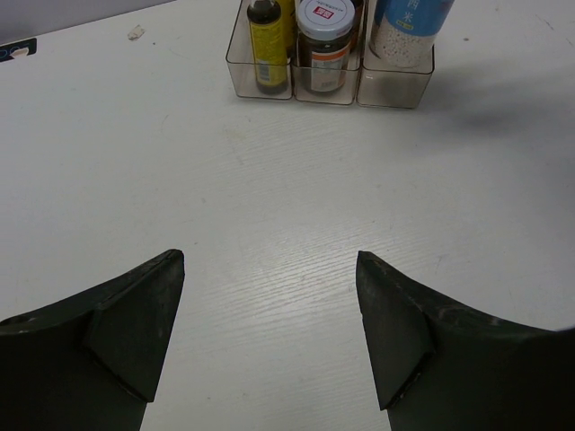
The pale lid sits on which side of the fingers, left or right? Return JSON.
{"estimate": "right"}

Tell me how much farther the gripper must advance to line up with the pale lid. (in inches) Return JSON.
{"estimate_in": 12.4}

